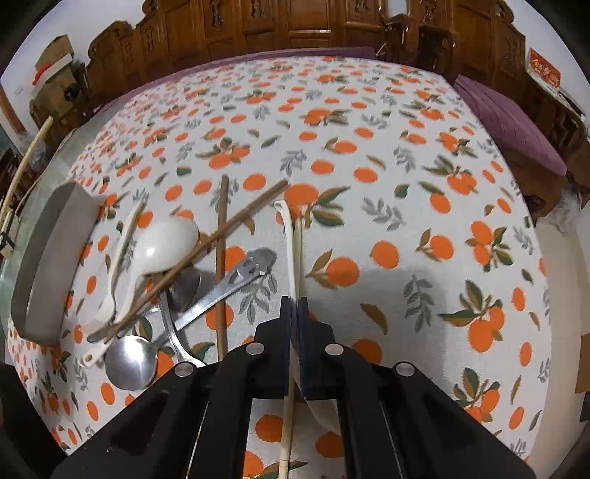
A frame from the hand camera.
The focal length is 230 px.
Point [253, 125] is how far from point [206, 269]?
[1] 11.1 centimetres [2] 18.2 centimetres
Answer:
[2] 18.2 centimetres
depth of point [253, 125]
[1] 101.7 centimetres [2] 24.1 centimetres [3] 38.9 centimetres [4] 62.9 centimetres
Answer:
[2] 24.1 centimetres
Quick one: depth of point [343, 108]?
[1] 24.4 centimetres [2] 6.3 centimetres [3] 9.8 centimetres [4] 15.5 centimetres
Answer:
[1] 24.4 centimetres
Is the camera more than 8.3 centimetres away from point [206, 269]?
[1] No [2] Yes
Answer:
[2] Yes
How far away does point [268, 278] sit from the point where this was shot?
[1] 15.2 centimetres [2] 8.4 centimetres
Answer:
[1] 15.2 centimetres
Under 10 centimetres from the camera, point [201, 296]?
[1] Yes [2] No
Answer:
[2] No
